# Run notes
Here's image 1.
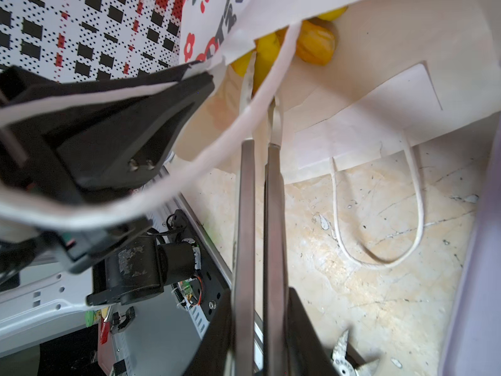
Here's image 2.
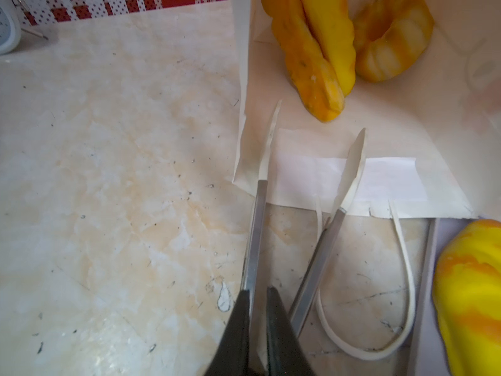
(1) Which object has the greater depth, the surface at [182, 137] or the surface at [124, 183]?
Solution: surface at [182, 137]
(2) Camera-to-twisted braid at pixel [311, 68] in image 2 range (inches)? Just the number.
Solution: 8.1
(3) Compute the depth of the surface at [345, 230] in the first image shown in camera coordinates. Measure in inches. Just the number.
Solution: 8.5
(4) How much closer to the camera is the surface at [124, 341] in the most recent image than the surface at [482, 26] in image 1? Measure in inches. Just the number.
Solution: 0.9
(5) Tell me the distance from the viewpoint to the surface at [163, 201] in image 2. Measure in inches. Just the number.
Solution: 6.9
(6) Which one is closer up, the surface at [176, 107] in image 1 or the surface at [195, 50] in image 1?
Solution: surface at [176, 107] in image 1
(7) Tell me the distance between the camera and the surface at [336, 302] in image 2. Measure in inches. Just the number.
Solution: 5.7
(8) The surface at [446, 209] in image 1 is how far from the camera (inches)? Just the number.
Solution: 6.4
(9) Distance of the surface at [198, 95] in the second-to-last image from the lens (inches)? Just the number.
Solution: 4.7
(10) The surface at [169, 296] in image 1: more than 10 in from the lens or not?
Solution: yes
